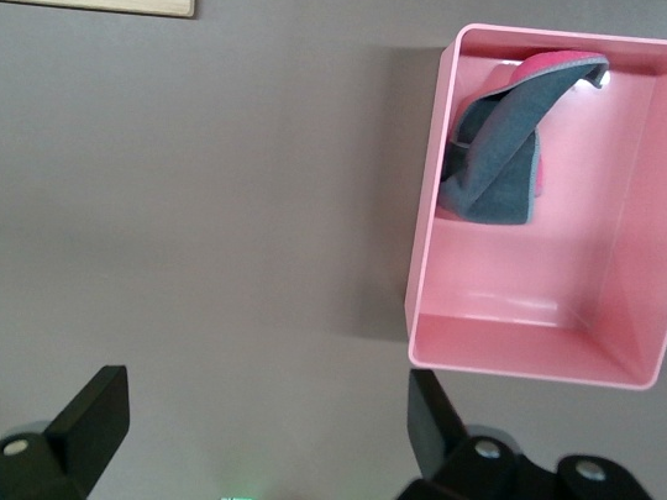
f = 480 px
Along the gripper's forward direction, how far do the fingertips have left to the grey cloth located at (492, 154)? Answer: Close to 31 cm.
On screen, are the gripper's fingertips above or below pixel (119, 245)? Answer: The gripper's fingertips appear below pixel (119, 245) in the photo.
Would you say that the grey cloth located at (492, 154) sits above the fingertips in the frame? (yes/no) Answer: Yes.
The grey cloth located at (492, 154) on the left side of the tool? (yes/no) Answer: no
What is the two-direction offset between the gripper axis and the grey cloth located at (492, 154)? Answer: You'd move 20 cm to the right and 7 cm up.
